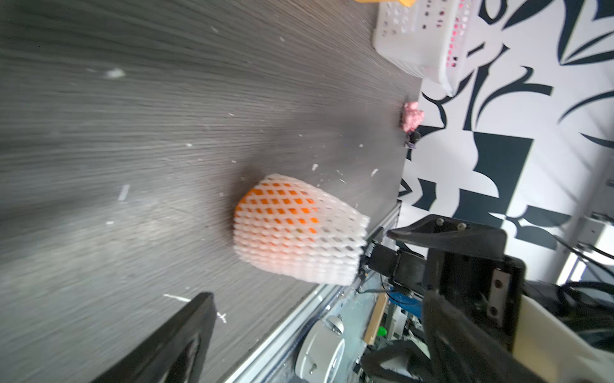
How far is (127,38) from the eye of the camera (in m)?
0.103

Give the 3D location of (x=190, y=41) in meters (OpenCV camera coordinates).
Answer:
(-0.071, -0.078, 0.125)

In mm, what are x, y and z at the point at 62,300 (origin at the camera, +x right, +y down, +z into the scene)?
(-124, 54, 106)

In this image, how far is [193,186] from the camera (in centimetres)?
14.7

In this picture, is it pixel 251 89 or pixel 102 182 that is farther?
pixel 251 89

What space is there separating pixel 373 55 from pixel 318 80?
0.151 meters

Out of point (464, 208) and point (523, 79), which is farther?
point (464, 208)

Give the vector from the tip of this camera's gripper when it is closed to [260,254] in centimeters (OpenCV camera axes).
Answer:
(-3.9, -0.2, 6.5)

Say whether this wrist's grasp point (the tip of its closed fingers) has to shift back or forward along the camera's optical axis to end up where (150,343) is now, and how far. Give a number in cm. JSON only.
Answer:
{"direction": "back", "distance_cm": 3.1}

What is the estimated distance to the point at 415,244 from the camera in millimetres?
152

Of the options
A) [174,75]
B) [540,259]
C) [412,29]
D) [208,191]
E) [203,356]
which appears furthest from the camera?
[540,259]

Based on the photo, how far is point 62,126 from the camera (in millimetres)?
93

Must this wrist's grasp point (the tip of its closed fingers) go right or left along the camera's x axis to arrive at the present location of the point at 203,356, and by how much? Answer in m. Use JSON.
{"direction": "left", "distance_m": 0.045}

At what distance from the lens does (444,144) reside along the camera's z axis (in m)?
0.674

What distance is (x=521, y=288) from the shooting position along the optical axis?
0.503 ft

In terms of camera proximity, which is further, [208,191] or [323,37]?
[323,37]

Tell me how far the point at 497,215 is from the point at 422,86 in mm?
428

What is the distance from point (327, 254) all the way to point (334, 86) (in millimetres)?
192

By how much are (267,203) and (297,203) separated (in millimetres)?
23

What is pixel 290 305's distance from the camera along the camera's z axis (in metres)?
0.301

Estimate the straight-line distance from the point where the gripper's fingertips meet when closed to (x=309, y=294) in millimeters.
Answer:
273

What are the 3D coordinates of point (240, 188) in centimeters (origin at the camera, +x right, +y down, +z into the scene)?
(-6.0, 0.3, 18.0)

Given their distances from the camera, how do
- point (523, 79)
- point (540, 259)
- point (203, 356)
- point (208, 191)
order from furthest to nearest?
point (540, 259) > point (523, 79) > point (208, 191) > point (203, 356)

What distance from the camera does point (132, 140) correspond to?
0.114 meters

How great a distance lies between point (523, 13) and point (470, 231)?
0.712 metres

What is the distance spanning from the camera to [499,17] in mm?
560

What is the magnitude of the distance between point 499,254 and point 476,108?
63.2 centimetres
